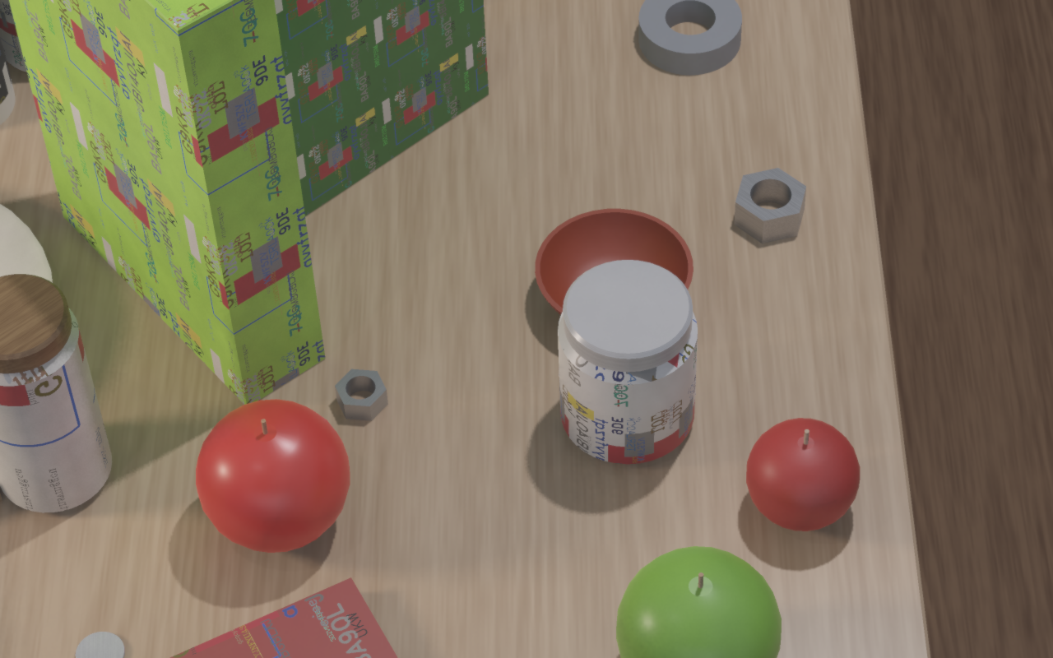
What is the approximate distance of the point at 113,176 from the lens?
4.608 feet

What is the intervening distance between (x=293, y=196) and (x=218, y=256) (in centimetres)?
5.1

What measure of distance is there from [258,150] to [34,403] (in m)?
0.18

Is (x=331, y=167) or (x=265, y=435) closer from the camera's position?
(x=265, y=435)

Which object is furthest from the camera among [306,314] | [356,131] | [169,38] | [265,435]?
[356,131]

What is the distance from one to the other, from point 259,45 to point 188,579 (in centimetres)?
29.9

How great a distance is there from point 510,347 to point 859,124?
0.907ft

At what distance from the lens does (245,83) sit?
126.0 centimetres

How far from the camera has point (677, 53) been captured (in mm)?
1579

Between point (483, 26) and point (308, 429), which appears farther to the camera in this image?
point (483, 26)

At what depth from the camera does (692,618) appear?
124.2 centimetres

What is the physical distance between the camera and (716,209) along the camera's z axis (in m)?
1.52

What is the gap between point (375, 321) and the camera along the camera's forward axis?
146.9 cm

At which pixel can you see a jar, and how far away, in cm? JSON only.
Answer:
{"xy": [627, 362], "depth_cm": 132.6}

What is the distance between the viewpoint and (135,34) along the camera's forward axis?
49.40 inches

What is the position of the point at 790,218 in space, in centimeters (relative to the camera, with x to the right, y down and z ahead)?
(15.6, -6.5, 148.7)

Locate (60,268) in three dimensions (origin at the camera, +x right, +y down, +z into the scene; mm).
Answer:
(-278, -36, 1502)

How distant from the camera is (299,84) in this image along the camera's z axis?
1444 mm
